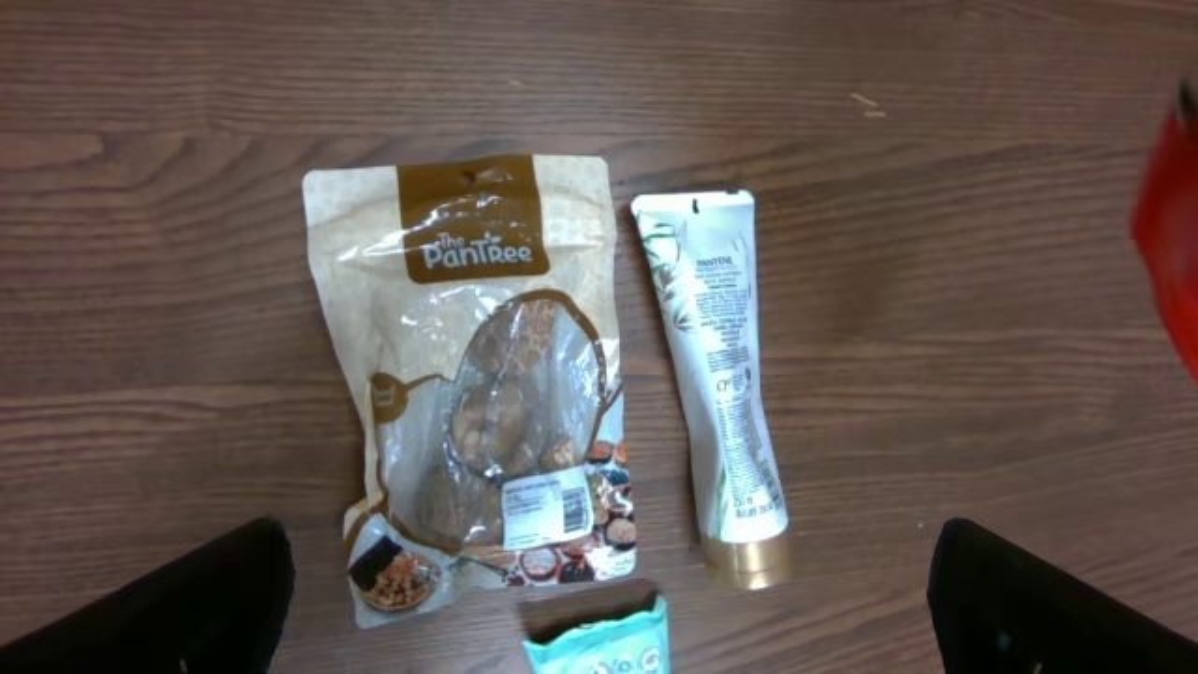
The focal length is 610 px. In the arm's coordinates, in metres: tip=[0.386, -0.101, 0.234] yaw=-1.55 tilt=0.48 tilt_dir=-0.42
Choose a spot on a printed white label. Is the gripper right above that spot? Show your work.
Printed white label: pixel (547, 498)
Spot straight below the gripper: (508, 393)
Offset right in the image ~ 0.020 m
Offset up in the image ~ -0.054 m
Image right, in the arm's axes = (cos(yaw), sin(yaw)) = (cos(-1.55), sin(-1.55)) = (0.021, -1.000)
Image up, in the arm's axes = (-sin(yaw), cos(yaw)) = (1.000, 0.021)
Move = offset right * image right + offset up * image up = 0.020 * (0.021, -1.000) + (-0.054) * (1.000, 0.021) = (-0.054, -0.021) m
Goal = tip + move = (0.386, -0.101) + (-0.054, -0.021) = (0.332, -0.122) m
Length of the move = sqrt((-0.054)**2 + (-0.021)**2) = 0.058 m
Lined up (within 0.02 m)? 0.058 >= 0.02, so no
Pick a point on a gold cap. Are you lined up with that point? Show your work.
Gold cap: pixel (745, 564)
Spot straight below the gripper: (508, 393)
Offset right in the image ~ 0.119 m
Offset up in the image ~ -0.086 m
Image right, in the arm's axes = (cos(yaw), sin(yaw)) = (cos(-1.55), sin(-1.55)) = (0.021, -1.000)
Image up, in the arm's axes = (-sin(yaw), cos(yaw)) = (1.000, 0.021)
Move = offset right * image right + offset up * image up = 0.119 * (0.021, -1.000) + (-0.086) * (1.000, 0.021) = (-0.084, -0.121) m
Goal = tip + move = (0.386, -0.101) + (-0.084, -0.121) = (0.302, -0.222) m
Length of the move = sqrt((-0.084)**2 + (-0.121)**2) = 0.147 m
Lined up (within 0.02 m)? 0.147 >= 0.02, so no
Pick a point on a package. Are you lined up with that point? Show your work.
Package: pixel (463, 249)
Spot straight below the gripper: (508, 393)
Offset right in the image ~ -0.023 m
Offset up in the image ~ 0.071 m
Image right, in the arm's axes = (cos(yaw), sin(yaw)) = (cos(-1.55), sin(-1.55)) = (0.021, -1.000)
Image up, in the arm's axes = (-sin(yaw), cos(yaw)) = (1.000, 0.021)
Move = offset right * image right + offset up * image up = -0.023 * (0.021, -1.000) + 0.071 * (1.000, 0.021) = (0.071, 0.024) m
Goal = tip + move = (0.386, -0.101) + (0.071, 0.024) = (0.457, -0.077) m
Length of the move = sqrt(0.071**2 + 0.024**2) = 0.075 m
Lined up (within 0.02 m)? 0.075 >= 0.02, so no
